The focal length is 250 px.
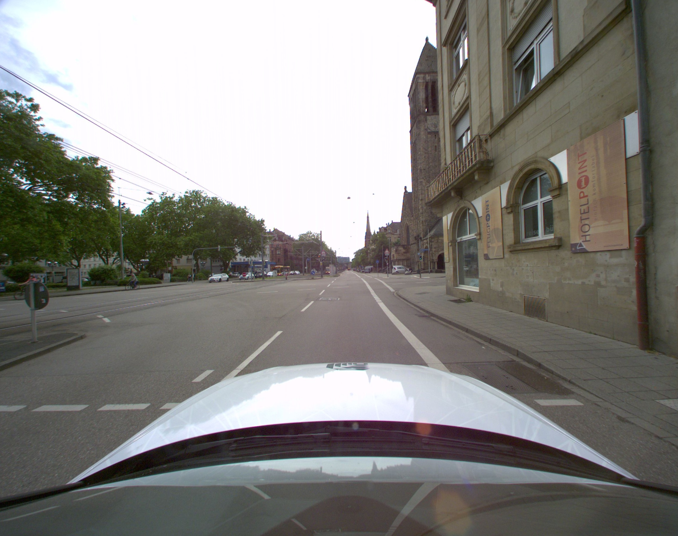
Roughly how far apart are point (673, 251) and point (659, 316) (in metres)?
0.99

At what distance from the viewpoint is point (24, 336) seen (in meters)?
6.49

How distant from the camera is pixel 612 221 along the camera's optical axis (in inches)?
179

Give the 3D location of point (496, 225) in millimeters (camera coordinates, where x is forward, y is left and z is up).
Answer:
(8075, -4862, 1295)

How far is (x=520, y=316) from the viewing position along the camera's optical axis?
686 cm

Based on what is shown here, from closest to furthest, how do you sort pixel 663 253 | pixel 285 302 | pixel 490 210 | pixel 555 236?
pixel 663 253, pixel 555 236, pixel 490 210, pixel 285 302

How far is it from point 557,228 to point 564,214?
1.15 ft

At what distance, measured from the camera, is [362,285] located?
21930mm

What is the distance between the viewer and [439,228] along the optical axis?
47.3 m

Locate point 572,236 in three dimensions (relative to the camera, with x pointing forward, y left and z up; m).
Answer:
(5.37, -4.84, 0.63)

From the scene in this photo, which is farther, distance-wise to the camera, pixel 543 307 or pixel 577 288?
pixel 543 307

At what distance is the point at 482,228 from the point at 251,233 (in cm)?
6743

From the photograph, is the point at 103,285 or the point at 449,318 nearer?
the point at 449,318

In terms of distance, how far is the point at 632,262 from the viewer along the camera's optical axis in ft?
13.7

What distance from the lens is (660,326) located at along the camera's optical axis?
12.8 ft

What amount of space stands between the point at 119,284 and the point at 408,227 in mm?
58562

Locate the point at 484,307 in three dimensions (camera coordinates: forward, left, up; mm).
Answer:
(8398, -4663, -1343)

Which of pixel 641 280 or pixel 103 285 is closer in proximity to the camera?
pixel 641 280

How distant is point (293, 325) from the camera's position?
7.21 metres

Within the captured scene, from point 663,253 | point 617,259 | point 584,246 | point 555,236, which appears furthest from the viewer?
point 555,236

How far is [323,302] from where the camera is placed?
12.0 meters

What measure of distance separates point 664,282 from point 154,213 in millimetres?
80754

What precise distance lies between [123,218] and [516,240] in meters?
78.5
